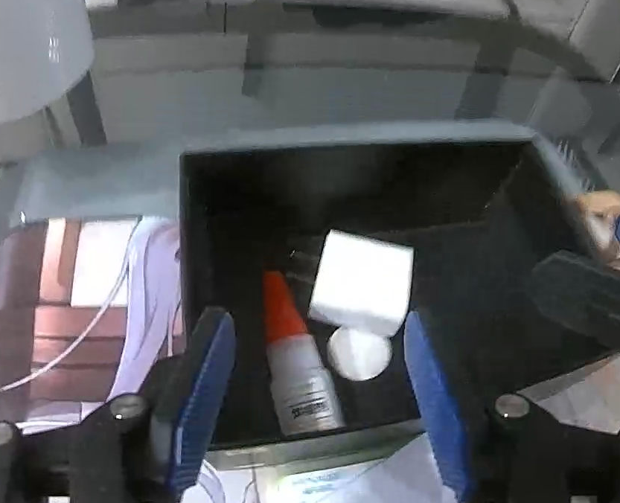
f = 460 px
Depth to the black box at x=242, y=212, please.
209mm
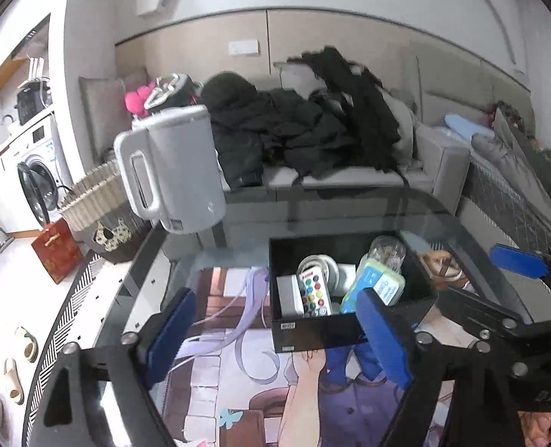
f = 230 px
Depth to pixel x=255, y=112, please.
944mm
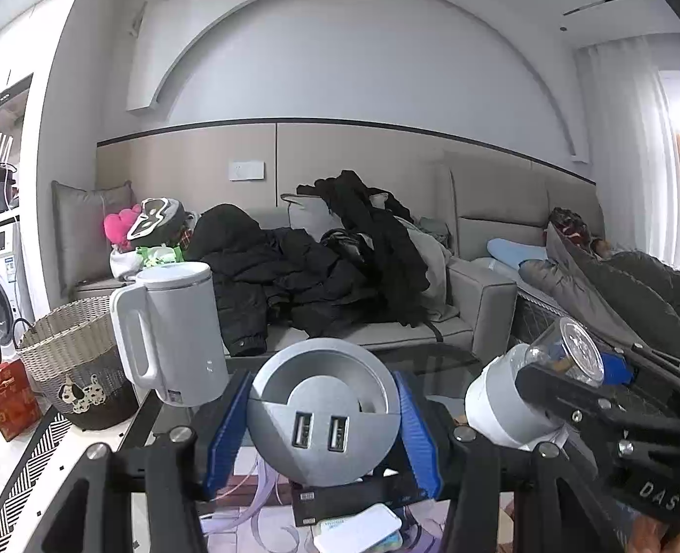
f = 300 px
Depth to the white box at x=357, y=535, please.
209mm
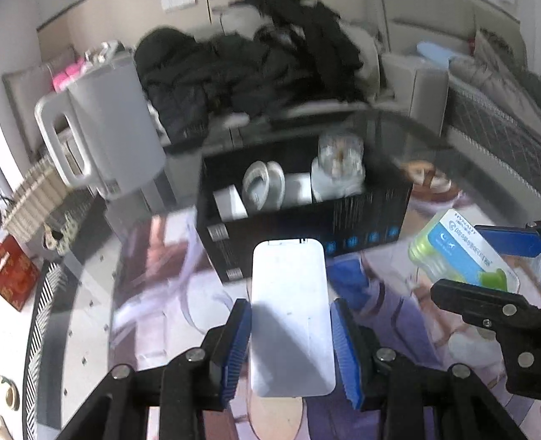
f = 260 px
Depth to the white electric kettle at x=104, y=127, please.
318mm
